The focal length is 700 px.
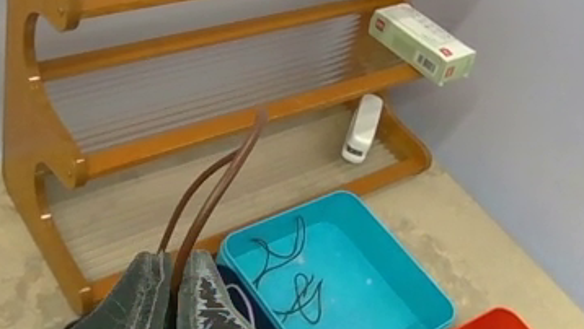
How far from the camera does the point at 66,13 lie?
0.484 meters

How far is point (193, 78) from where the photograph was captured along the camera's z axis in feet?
2.545

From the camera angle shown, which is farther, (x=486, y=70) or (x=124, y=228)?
(x=486, y=70)

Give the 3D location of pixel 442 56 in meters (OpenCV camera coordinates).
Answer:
(0.160, -0.118, 0.779)

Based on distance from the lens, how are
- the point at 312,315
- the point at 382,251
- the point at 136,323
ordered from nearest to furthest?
the point at 136,323 < the point at 312,315 < the point at 382,251

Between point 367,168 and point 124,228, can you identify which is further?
point 367,168

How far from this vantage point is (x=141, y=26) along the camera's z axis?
691 millimetres

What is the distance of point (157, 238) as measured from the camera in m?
0.737

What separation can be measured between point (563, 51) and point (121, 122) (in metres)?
0.516

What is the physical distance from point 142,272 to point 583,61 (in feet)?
2.648

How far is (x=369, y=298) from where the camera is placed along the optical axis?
76.9 centimetres

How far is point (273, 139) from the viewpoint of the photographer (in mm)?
900

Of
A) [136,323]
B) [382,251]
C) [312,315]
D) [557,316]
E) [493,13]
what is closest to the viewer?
[136,323]

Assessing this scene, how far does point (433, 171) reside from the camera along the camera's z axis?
950 mm

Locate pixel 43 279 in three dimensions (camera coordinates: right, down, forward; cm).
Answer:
(-24.3, 11.2, 66.2)

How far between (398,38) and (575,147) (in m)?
0.251

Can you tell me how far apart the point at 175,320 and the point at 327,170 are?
0.789 metres

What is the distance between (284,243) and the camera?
2.554 ft

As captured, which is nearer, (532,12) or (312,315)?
(312,315)

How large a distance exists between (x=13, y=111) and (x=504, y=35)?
0.595 m

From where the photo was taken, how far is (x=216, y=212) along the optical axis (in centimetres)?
78.7

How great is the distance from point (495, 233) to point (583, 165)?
5.14 inches

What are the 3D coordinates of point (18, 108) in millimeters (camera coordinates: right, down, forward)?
(-252, -52, 622)
